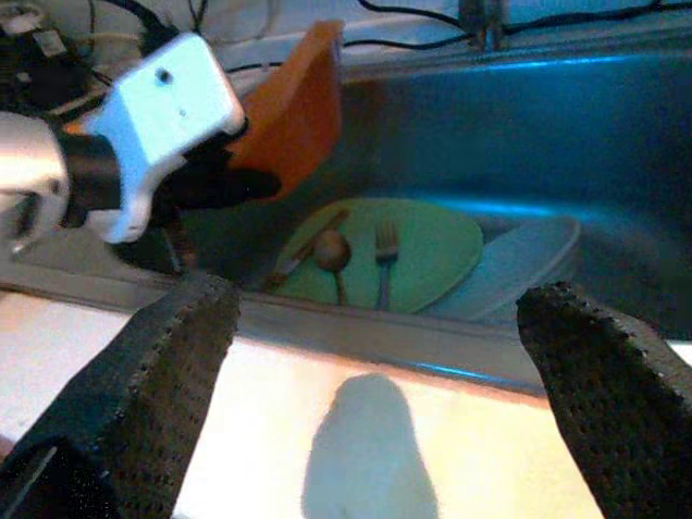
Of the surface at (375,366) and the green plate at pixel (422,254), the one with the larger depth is the green plate at pixel (422,254).
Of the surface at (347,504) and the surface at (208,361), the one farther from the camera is the surface at (347,504).
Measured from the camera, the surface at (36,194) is 0.184 m away.
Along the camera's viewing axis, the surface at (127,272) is 0.249 m out.
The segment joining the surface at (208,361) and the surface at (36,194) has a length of 0.152 m.
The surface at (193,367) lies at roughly 0.078 m from the camera.
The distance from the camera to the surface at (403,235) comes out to 0.469 m.
